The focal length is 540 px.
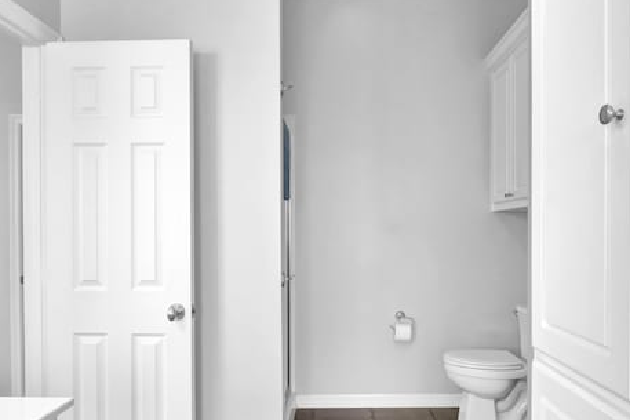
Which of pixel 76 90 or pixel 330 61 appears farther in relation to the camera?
pixel 330 61

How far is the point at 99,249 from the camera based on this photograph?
7.36 feet

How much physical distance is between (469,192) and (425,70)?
0.87 meters

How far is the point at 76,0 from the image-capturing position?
2428mm

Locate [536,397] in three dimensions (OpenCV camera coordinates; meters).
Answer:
(0.49, 0.42, 1.15)

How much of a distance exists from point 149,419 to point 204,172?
1.04 meters

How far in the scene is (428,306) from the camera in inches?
142

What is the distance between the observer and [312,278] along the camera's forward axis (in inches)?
144

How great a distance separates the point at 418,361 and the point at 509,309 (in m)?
0.72

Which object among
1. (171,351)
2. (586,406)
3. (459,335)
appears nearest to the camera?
(586,406)

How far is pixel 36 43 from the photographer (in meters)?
2.28

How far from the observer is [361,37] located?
370cm

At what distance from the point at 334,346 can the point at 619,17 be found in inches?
122

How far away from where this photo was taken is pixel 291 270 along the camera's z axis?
3629 mm

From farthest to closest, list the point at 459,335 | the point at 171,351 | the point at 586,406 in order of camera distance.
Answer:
1. the point at 459,335
2. the point at 171,351
3. the point at 586,406

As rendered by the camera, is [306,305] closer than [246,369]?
No

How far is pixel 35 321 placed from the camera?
2.26 m

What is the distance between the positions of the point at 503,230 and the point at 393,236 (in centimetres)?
75

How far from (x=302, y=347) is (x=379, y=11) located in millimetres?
2333

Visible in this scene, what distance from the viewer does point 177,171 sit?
7.22ft

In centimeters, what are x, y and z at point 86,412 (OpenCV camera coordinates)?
(-92, 82, 220)

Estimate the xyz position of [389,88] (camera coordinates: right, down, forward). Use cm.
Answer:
(51, -82, 368)

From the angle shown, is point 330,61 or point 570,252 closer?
point 570,252
